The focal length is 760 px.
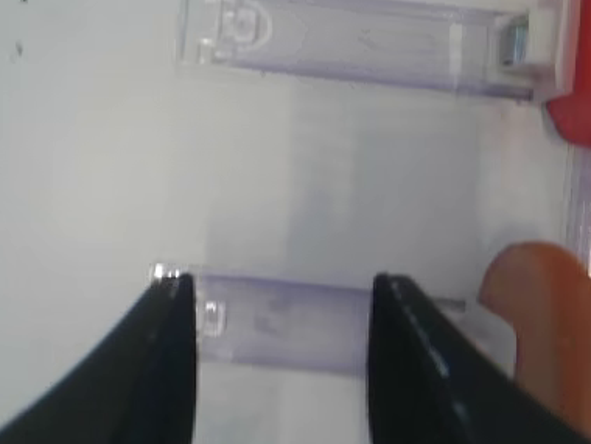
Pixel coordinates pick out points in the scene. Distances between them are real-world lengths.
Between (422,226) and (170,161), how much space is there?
105 mm

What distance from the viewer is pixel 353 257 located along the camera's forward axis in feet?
1.023

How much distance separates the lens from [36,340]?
307 millimetres

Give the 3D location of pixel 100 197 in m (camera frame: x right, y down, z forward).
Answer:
(-0.078, -0.010, 0.304)

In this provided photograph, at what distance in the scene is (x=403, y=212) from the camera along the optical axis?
0.311 meters

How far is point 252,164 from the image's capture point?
30.7 centimetres

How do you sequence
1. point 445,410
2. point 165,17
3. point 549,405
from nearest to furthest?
point 445,410, point 549,405, point 165,17

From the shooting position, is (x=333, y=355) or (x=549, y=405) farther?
(x=333, y=355)

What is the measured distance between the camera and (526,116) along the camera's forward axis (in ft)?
1.019

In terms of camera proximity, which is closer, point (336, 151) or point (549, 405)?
point (549, 405)

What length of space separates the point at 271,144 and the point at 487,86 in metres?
0.091

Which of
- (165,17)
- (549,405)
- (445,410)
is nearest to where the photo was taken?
(445,410)

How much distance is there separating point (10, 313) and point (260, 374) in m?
0.102

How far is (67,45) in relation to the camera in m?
0.298

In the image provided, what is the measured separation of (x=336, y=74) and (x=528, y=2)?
8.3cm

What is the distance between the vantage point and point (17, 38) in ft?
0.975

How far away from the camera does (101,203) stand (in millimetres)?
304

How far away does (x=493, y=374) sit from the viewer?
3.56 inches

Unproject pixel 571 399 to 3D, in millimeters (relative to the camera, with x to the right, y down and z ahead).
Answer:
(77, 49, 224)

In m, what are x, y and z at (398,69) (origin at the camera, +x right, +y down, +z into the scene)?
(0.042, -0.062, 0.307)

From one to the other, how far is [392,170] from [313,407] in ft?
0.326

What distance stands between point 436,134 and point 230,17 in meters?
0.096
